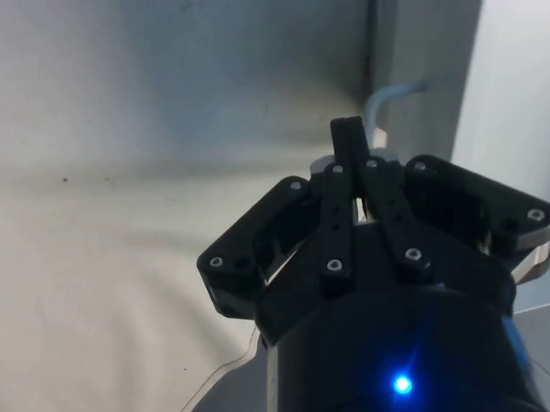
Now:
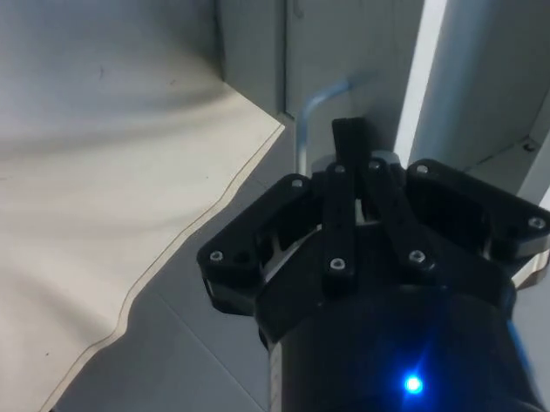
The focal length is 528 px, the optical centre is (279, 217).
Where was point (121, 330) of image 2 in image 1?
[251, 354]
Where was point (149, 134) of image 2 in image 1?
[296, 164]
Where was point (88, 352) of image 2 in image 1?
[218, 373]
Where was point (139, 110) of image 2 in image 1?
[290, 140]
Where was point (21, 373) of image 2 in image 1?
[160, 385]
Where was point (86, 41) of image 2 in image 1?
[255, 76]
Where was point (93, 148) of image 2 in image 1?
[248, 174]
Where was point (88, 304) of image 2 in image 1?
[225, 324]
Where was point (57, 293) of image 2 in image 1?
[201, 311]
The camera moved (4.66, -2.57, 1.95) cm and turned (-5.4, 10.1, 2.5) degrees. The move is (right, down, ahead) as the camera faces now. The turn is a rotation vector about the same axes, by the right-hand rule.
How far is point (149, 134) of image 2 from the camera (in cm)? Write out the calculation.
Same point in image 1: (296, 164)
Lens distortion: small
Without the rotation = (296, 164) rotated by (5.4, -10.1, -2.5) degrees = (198, 114)
Disparity in x = 198 - 149 = 49 px
Pixels from centre = 198 - 279 = -81 px
Depth = (focal length * move right - pixels from centre * move ahead) / disparity = (528 * 4.66 - (-81) * 1.95) / 49 = (2460.48 - (-157.95)) / 49 = 2618.43 / 49 = 53.4 cm
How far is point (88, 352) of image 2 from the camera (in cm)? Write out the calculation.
Same point in image 1: (218, 373)
Lens distortion: small
Without the rotation = (218, 373) rotated by (5.4, -10.1, -2.5) degrees = (129, 329)
Disparity in x = 129 - 88 = 41 px
Pixels from centre = 129 - 279 = -150 px
Depth = (focal length * move right - pixels from centre * move ahead) / disparity = (528 * 4.66 - (-150) * 1.95) / 41 = (2460.48 - (-292.5)) / 41 = 2752.98 / 41 = 67.1 cm
